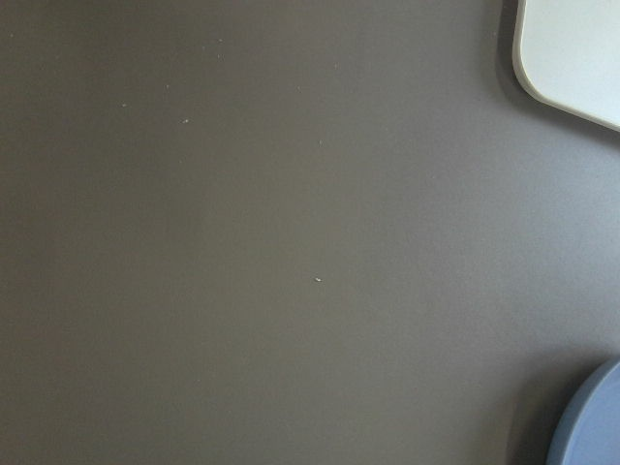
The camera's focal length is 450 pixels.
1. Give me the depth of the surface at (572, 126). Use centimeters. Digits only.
35.3
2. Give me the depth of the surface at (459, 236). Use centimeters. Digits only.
31.5
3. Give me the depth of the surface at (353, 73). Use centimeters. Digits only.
28.8
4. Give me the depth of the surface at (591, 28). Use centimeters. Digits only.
36.0
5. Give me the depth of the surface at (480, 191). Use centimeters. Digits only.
32.2
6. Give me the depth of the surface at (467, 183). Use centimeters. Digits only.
31.8
